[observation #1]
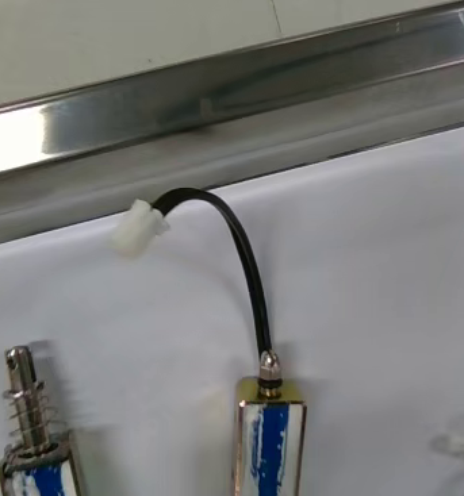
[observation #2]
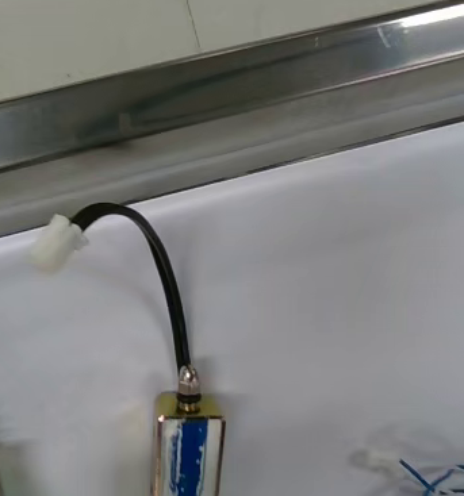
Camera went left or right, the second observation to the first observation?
Left
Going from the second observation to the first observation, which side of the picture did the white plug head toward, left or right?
Right
